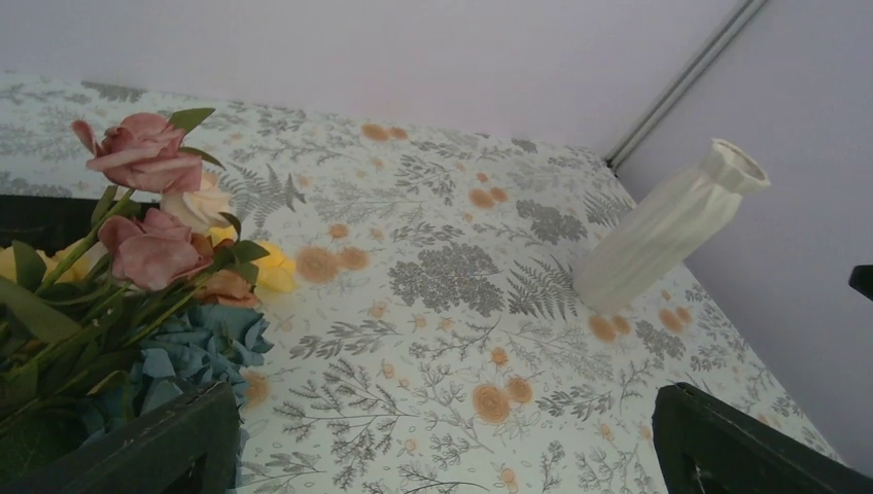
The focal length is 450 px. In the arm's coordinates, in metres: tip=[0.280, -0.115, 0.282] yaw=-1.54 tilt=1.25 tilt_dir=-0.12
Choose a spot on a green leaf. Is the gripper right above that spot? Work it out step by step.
Green leaf: pixel (186, 118)
Spot straight below the gripper: below the picture
Offset right in the picture: about -0.121 m
Offset up in the picture: about 0.191 m
Picture right, in the arm's axes = (cos(yaw), sin(yaw)) = (cos(-1.54), sin(-1.54)) = (0.031, -1.000)
Picture up, in the arm's axes = (-sin(yaw), cos(yaw)) = (1.000, 0.031)
Move = offset right * picture right + offset up * picture up = -0.121 * (0.031, -1.000) + 0.191 * (1.000, 0.031) = (0.187, 0.127) m
Goal = tip + move = (0.280, -0.115) + (0.187, 0.127) = (0.467, 0.012) m
Distance to move = sqrt(0.187^2 + 0.127^2) = 0.226 m
Lined up (within 0.02 m)? 0.226 >= 0.02, so no
